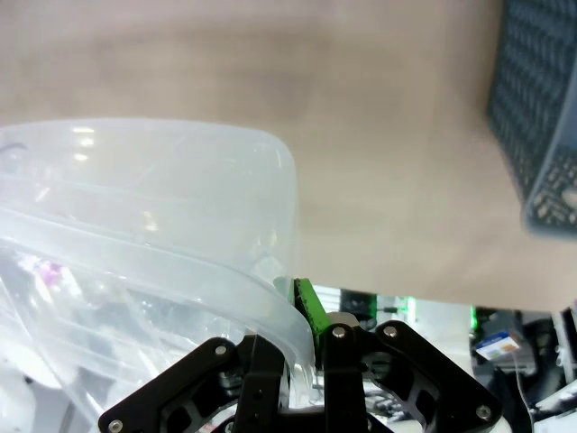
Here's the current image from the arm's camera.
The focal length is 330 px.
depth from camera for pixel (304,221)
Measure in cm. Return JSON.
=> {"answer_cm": 37.9}
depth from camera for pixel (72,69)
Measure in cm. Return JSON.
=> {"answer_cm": 27.7}
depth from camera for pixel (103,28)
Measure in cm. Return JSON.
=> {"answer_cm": 24.4}
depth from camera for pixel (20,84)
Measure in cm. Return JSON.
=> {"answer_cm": 29.3}
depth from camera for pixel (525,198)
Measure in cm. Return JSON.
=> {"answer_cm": 17.6}
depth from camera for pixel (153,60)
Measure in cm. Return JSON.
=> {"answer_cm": 26.7}
